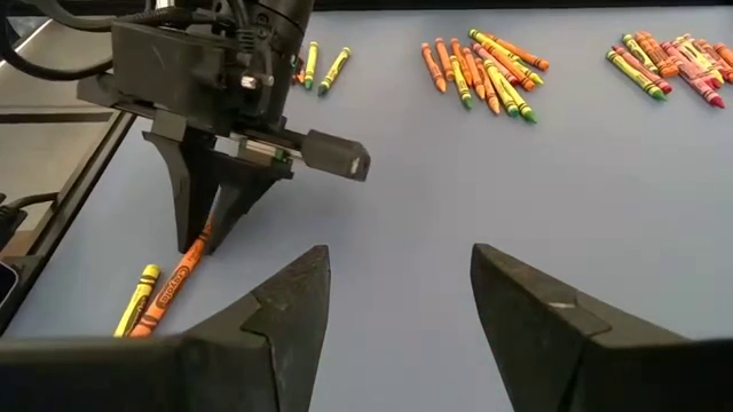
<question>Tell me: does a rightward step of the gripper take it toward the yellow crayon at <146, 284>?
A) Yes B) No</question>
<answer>B)</answer>
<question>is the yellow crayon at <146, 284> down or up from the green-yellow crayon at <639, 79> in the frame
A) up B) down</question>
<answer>B)</answer>
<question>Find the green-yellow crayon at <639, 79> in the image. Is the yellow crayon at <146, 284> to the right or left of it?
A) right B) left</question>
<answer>B)</answer>
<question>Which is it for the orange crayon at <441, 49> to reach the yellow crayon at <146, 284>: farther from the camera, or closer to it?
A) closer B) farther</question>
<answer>A)</answer>
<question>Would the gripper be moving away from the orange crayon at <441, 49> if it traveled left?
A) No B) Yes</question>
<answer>B)</answer>
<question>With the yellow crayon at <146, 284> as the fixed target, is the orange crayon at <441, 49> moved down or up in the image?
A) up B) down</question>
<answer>B)</answer>
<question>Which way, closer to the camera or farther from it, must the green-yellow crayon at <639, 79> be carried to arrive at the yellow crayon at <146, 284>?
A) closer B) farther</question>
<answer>A)</answer>
